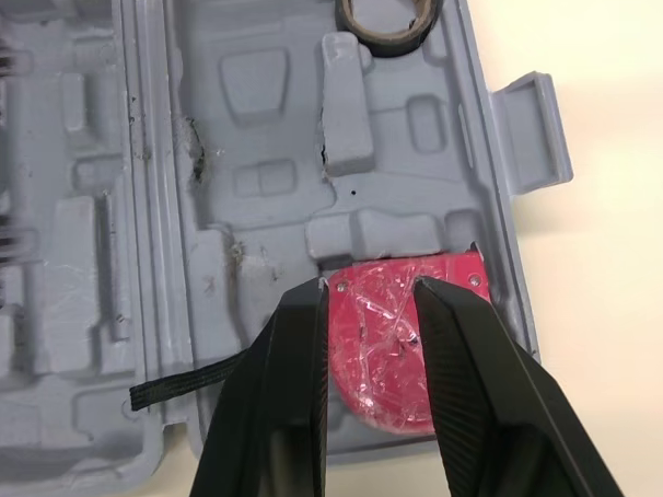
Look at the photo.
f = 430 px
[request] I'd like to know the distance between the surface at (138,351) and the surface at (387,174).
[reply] Straight line: 11.1cm.
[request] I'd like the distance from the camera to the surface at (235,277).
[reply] 16.2cm from the camera.
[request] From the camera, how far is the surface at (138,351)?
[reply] Around 14.9cm.
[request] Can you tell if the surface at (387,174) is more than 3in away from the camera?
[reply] Yep
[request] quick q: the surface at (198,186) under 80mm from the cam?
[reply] Nope
